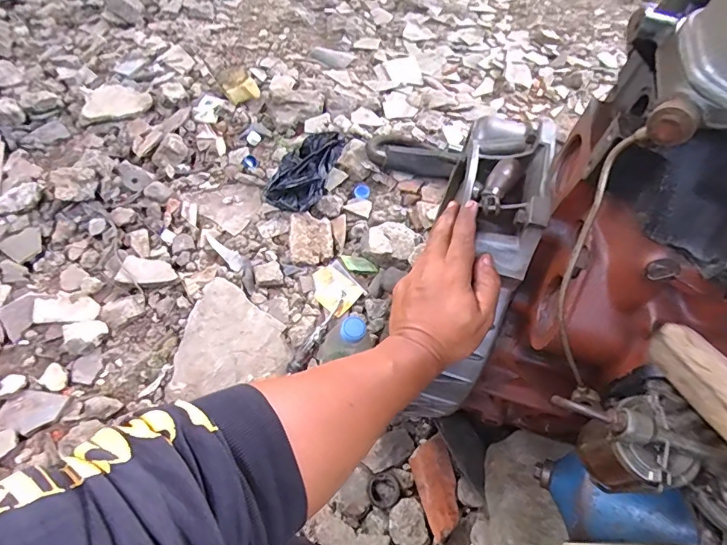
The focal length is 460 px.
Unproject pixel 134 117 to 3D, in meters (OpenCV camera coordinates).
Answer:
(-0.537, -0.363, 1.073)

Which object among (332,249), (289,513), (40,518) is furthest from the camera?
(332,249)

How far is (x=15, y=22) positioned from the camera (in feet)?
3.733

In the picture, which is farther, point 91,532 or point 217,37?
point 217,37

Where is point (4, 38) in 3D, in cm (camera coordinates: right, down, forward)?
(-85.5, -55.7, 109.3)

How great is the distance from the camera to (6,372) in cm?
76.3

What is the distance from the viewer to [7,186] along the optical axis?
0.940 m

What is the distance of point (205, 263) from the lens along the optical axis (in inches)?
36.45

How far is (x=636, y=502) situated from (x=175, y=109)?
1.151m

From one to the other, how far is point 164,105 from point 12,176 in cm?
36.3

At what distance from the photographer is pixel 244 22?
1309mm

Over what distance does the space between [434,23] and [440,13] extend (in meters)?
0.043

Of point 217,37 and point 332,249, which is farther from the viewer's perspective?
point 217,37

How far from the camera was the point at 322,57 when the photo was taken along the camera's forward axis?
1.237m

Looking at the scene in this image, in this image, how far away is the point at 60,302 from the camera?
32.78 inches

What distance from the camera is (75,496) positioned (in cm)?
17.5

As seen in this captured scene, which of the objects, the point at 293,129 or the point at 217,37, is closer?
the point at 293,129

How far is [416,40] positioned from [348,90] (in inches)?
11.49

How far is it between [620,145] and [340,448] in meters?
0.251

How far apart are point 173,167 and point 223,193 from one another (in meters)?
0.130

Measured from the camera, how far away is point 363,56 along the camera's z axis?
1248 mm

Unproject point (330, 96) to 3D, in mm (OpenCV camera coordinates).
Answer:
(-84, -440, 1146)

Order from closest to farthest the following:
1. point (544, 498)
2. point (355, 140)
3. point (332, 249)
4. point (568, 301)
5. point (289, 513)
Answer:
point (289, 513)
point (568, 301)
point (544, 498)
point (332, 249)
point (355, 140)
